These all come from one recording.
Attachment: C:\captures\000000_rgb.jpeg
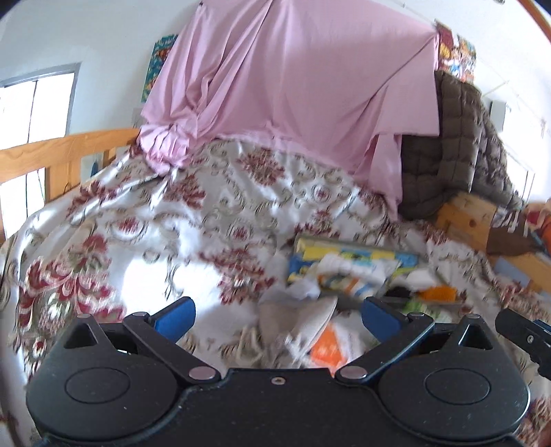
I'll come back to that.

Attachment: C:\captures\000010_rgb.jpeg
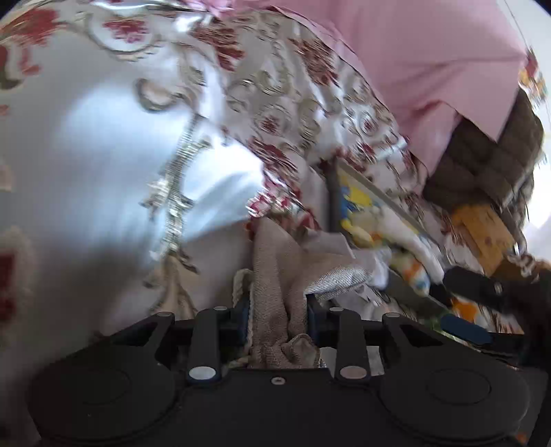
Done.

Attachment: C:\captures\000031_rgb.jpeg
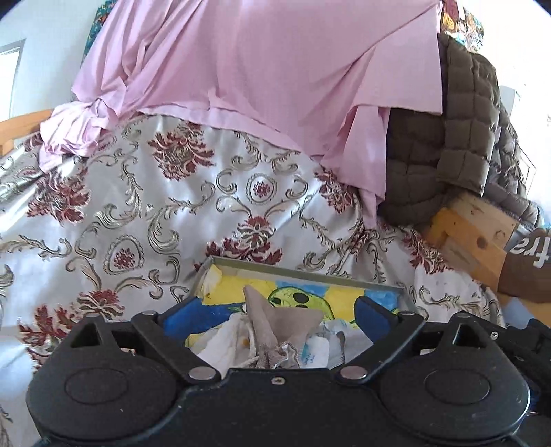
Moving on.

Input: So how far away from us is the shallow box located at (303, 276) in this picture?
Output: The depth is 436 mm.
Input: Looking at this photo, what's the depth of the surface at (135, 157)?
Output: 458 mm, roughly.
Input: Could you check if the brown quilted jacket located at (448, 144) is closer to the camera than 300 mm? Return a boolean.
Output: false
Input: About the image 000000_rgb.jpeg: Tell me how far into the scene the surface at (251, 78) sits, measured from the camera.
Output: Looks like 974 mm.
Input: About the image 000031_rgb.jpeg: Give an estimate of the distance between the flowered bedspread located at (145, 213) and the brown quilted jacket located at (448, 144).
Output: Just about 703 mm.
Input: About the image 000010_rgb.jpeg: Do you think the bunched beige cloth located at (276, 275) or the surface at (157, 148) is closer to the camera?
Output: The surface at (157, 148) is nearer the lens.
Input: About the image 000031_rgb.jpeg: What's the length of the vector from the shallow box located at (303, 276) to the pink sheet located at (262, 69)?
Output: Approximately 721 mm.
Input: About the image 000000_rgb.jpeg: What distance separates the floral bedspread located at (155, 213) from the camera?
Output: The floral bedspread located at (155, 213) sits about 431 mm away.
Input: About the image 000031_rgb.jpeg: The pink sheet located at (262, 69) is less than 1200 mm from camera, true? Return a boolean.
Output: true
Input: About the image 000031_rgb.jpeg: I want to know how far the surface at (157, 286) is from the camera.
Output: About 341 mm.
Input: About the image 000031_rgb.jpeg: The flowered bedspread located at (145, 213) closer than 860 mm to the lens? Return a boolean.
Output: true
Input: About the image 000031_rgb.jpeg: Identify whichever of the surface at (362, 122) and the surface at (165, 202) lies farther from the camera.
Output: Looks like the surface at (362, 122).
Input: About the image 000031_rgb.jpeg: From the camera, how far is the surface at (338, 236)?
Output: 532 mm or so.
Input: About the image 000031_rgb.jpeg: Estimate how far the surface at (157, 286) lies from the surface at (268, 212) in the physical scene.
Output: Estimated: 249 mm.
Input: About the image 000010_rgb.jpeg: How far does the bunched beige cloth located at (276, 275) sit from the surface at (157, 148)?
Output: ~89 mm
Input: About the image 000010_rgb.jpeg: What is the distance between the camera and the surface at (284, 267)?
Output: Maybe 150 mm.
